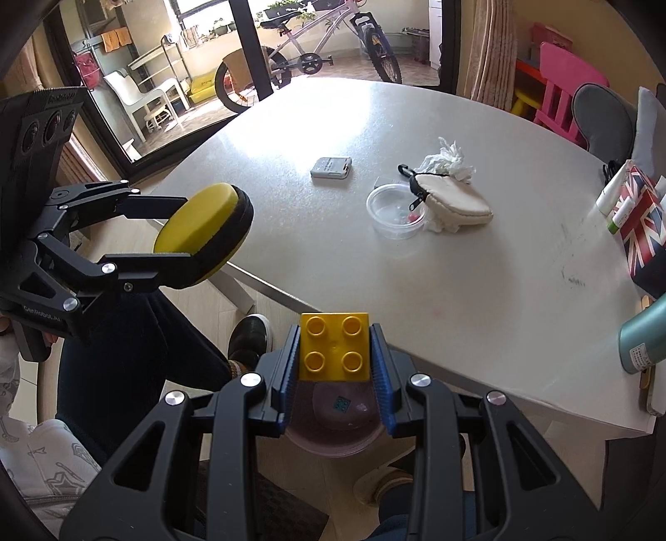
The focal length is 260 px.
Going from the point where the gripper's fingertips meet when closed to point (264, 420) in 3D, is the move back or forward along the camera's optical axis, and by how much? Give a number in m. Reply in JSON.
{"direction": "back", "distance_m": 0.064}

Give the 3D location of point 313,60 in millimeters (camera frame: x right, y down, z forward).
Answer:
(-121, -1269, 1171)

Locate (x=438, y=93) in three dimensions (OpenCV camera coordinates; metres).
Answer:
(0.229, -0.383, 0.426)

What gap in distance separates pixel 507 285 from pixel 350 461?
54.5cm

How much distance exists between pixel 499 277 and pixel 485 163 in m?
0.186

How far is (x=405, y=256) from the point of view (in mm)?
232

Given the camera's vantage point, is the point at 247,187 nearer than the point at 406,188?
No

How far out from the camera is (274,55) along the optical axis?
1.115 m

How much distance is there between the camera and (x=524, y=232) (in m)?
0.225

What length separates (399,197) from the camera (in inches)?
10.07

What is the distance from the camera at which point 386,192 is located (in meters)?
0.252

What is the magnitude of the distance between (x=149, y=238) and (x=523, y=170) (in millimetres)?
1375

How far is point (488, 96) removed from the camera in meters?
0.943

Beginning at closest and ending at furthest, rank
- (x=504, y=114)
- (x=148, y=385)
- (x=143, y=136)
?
1. (x=148, y=385)
2. (x=504, y=114)
3. (x=143, y=136)

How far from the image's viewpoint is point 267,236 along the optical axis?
268 mm

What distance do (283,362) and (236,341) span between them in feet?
1.963

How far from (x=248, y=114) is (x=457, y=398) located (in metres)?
0.606

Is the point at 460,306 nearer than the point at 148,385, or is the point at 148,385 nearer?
the point at 460,306

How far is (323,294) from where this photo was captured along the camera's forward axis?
224 mm

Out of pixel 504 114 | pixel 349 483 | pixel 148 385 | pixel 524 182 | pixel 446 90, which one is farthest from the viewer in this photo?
pixel 446 90

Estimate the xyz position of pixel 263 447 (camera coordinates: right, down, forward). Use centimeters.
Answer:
(-18.0, 45.5, 52.5)

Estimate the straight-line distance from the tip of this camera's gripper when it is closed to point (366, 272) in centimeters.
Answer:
10.9

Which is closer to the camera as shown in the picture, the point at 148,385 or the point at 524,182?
the point at 148,385

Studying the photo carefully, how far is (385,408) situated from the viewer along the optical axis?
0.246 ft

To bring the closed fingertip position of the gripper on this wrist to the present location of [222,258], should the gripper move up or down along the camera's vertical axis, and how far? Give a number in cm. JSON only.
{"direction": "up", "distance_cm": 4.3}

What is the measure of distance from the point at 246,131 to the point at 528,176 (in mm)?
488

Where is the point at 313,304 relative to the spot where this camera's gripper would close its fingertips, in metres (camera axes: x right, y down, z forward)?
(-0.019, -0.007, 0.091)
